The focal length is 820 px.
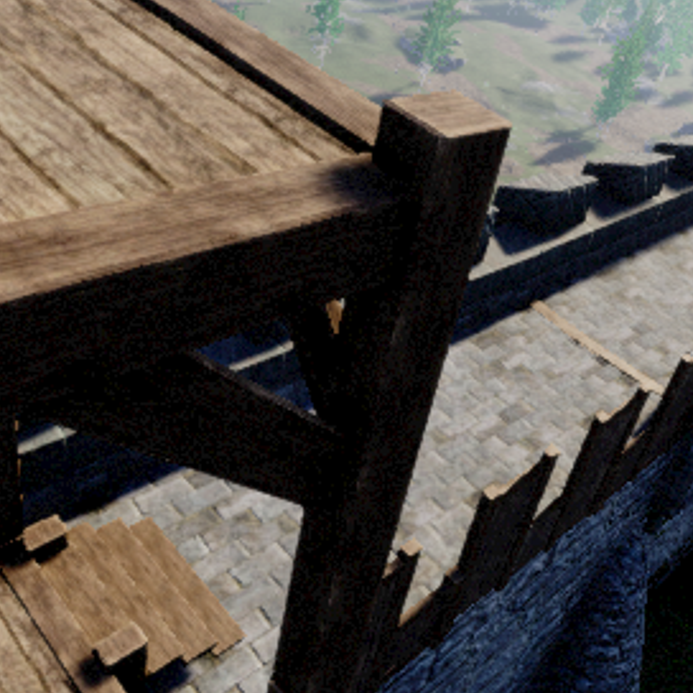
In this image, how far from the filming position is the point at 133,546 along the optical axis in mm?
8958

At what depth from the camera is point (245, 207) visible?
2151mm

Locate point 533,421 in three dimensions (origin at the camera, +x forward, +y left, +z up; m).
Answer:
(11.63, -2.75, -1.07)

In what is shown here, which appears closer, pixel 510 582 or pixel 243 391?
pixel 243 391

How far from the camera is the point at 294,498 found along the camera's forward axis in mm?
3040

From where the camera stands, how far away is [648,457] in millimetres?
11360

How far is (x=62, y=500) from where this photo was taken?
9456 millimetres

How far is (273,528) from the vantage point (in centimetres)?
966

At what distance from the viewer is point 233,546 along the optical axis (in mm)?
9405

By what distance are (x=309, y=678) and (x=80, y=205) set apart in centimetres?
260

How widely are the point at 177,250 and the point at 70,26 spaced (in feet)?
5.17

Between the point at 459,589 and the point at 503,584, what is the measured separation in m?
1.33

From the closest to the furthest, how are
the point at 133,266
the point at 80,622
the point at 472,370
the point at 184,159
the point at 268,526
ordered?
the point at 133,266 → the point at 184,159 → the point at 80,622 → the point at 268,526 → the point at 472,370

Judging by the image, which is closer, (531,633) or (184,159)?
(184,159)

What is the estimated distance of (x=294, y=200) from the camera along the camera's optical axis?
222 centimetres

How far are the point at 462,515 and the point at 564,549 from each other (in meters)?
1.92

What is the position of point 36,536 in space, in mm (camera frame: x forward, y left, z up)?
(8211, 2717, -1683)

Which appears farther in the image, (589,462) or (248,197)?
(589,462)

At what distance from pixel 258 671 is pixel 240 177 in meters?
7.02

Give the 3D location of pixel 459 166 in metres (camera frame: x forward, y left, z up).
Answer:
(2.36, -0.34, 0.54)

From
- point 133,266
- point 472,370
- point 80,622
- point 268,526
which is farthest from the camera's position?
point 472,370

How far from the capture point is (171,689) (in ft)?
26.7

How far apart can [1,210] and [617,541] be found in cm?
1296
